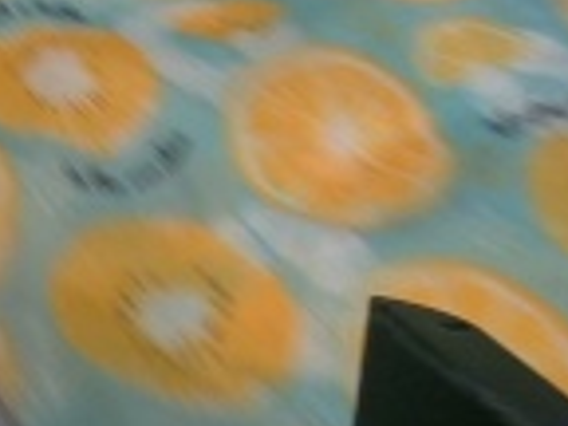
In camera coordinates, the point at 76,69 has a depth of 19.6 centimetres.
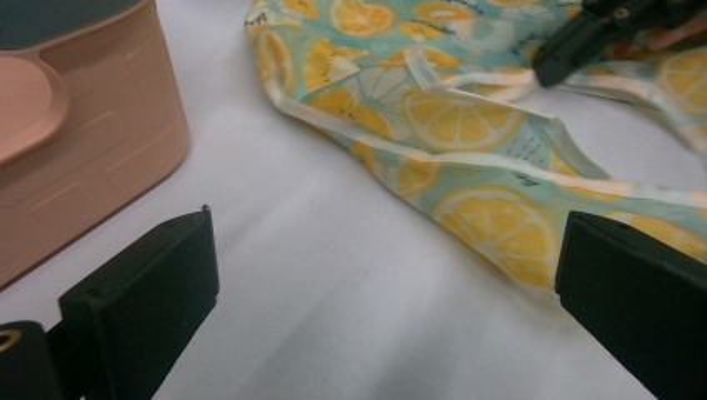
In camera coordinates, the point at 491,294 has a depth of 14.0 centimetres.
